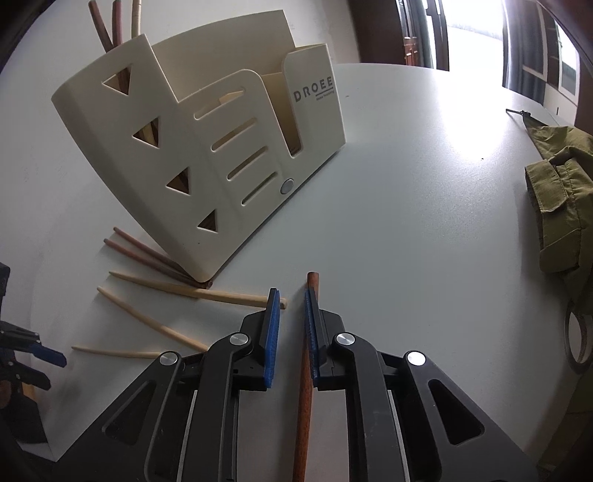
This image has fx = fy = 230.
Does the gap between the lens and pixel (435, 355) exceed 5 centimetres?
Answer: yes
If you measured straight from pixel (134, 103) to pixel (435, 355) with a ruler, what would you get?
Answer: 21.9 centimetres
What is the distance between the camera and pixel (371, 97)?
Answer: 32.7 centimetres
